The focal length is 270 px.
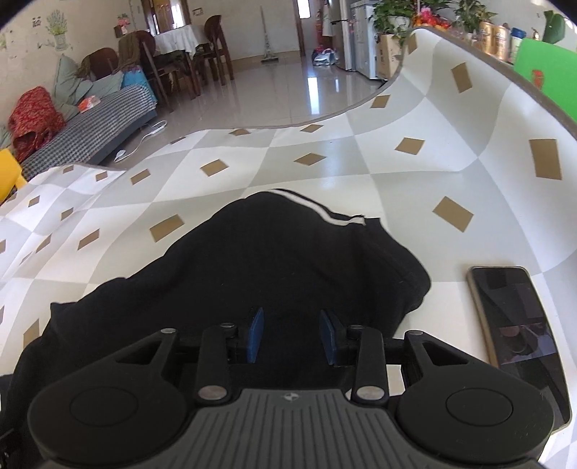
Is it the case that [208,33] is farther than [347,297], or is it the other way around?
[208,33]

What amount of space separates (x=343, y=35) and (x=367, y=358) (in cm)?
290.1

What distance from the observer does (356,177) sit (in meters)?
0.341

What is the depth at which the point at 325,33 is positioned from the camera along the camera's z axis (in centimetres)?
243.5

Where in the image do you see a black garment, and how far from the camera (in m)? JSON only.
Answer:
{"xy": [273, 274], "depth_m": 0.207}

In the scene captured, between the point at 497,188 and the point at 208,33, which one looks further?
the point at 208,33

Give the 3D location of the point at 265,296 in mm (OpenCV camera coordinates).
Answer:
(-18, 34, 197)

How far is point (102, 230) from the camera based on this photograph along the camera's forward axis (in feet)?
1.207

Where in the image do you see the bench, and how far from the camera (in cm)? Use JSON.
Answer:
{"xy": [414, 188], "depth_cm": 30.4}

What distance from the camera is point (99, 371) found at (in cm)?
5.4

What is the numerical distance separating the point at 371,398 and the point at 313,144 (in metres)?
0.510

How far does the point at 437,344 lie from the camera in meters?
0.077

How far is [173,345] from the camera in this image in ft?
0.255

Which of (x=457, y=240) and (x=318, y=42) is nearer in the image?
(x=457, y=240)

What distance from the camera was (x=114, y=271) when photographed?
273mm

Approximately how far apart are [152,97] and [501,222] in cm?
231.6

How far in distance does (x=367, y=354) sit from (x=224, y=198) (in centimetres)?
31.7

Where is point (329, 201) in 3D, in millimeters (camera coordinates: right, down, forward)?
(45, -56, 301)

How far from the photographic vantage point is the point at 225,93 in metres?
2.115
